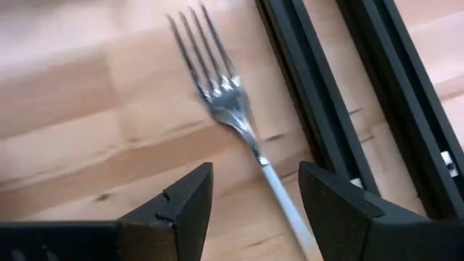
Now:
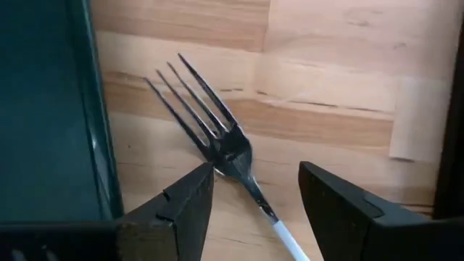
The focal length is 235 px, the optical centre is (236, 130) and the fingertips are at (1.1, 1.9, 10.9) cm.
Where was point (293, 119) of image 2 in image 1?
[171, 149]
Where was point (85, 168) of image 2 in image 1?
out of view
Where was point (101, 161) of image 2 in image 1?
out of view
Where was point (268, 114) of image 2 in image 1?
[147, 155]
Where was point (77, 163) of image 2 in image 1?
out of view
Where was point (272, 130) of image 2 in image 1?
[156, 167]
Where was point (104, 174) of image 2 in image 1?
out of view
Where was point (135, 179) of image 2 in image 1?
out of view
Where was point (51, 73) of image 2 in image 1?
out of view
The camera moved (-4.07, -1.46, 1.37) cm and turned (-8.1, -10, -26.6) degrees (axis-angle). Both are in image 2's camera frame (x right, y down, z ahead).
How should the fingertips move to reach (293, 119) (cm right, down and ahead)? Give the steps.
Match in image 1: (171, 149)
Lens distortion: small
Without the rotation = (171, 149) rotated by (8.1, 10, 26.6) degrees = (218, 96)
Disparity in x = 218 − 293 = -75 px
Pixels from centre = 218 − 236 = -18 px
Depth = (focal length × move right − pixels from centre × move ahead) ÷ disparity = (235 × (-4.07) − (-18) × 1.37) ÷ (-75) = (-956.45 − (-24.66)) ÷ (-75) = -931.79 ÷ (-75) = 12.4 cm
Right of the camera = (x − centre x) × depth ÷ focal length = (293 − 236) × 12.4 ÷ 235 = 3.0 cm
Down from the camera = (y − centre y) × depth ÷ focal length = (119 − 130) × 12.4 ÷ 235 = -0.6 cm
From the fingertips = (right, down, depth) − fingertips = (3.0, -0.6, 12.4) − (1.1, 1.9, 10.9) = (1.9, -2.5, 1.5) cm
Between the fingers? no
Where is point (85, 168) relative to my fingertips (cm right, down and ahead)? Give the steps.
Match in image 1: out of view, so can't triangulate
Depth ≈ 12.1 cm
Right of the camera = (x − centre x) × depth ÷ focal length = (85 − 236) × 12.1 ÷ 235 = -7.8 cm
Down from the camera = (y − centre y) × depth ÷ focal length = (168 − 130) × 12.1 ÷ 235 = 2.0 cm
From the fingertips = (right, down, depth) − fingertips = (-7.8, 2.0, 12.1) − (1.1, 1.9, 10.9) = (-8.9, 0.1, 1.2) cm
Between the fingers? no
